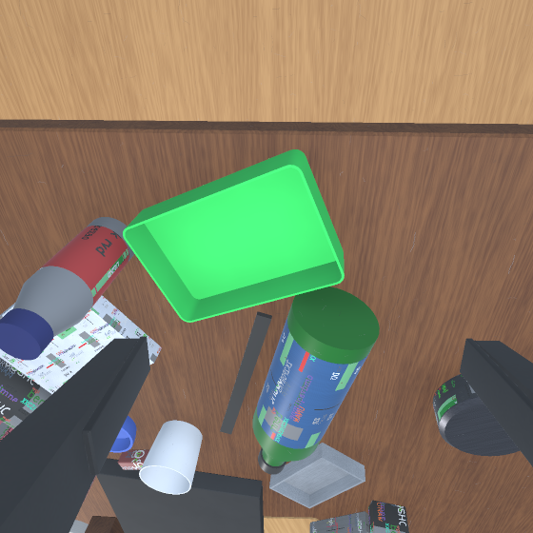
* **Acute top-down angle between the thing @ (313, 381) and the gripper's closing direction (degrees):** 77
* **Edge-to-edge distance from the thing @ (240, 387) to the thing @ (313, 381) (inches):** 0.7
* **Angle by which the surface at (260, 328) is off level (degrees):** 0
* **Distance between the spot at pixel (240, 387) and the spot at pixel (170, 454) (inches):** 4.5
